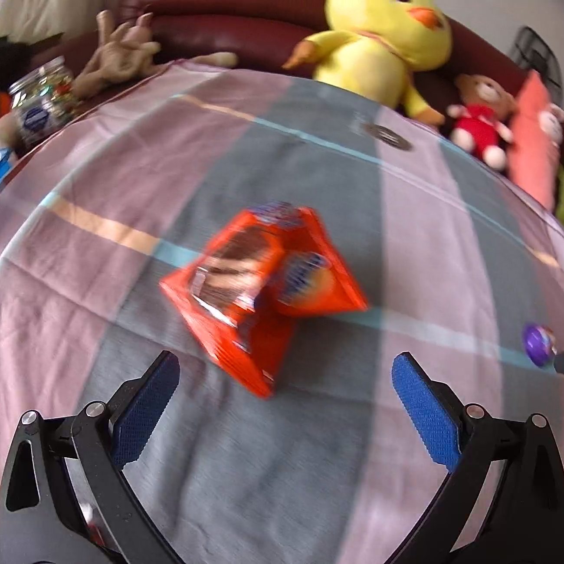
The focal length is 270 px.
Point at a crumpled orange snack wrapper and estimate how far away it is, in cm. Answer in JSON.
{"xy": [263, 291], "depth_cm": 12.5}
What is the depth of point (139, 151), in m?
0.204
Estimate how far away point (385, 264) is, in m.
0.196
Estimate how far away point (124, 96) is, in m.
0.300
